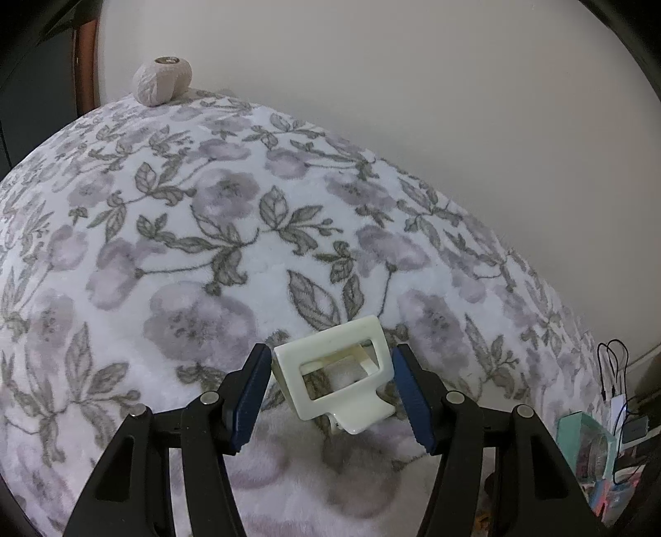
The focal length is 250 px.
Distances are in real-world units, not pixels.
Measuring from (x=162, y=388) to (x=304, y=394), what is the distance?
8.7cm

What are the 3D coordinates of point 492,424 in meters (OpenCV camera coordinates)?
(0.052, 0.045, 0.060)

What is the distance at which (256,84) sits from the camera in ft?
1.085

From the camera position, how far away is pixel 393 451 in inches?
5.00

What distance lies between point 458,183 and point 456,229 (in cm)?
9.4

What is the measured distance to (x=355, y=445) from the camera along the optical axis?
125 mm

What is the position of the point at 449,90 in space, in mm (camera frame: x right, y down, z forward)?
(153, -247, 228)

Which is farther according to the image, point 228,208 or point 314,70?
point 314,70

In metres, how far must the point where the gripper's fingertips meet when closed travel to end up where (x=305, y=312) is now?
0.040

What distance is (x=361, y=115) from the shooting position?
0.307m

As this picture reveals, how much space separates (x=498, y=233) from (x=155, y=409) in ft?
1.424

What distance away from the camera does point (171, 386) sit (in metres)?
0.115

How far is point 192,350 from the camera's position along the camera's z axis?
131 mm

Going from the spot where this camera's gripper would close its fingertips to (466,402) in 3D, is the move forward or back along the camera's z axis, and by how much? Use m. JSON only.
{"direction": "back", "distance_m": 0.064}

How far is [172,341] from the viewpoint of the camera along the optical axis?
12.9cm

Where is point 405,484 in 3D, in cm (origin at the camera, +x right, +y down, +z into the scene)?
(4.7, 12.4, 11.6)

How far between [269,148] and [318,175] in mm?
71

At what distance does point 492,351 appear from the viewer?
0.186m

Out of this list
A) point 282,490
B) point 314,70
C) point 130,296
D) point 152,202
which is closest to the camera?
point 282,490

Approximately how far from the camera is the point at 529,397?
16.9 cm

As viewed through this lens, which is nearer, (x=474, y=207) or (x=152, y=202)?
(x=152, y=202)

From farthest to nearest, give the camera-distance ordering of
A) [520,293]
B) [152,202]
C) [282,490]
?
1. [520,293]
2. [152,202]
3. [282,490]

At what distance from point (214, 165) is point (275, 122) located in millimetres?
138

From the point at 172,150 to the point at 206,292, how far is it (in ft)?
0.652

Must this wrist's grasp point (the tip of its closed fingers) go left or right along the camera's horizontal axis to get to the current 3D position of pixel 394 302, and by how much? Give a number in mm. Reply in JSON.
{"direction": "right", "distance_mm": 49}

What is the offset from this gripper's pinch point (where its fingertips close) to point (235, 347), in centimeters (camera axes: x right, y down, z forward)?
(-5.5, 0.2, 0.9)

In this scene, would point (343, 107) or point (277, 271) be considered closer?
point (277, 271)
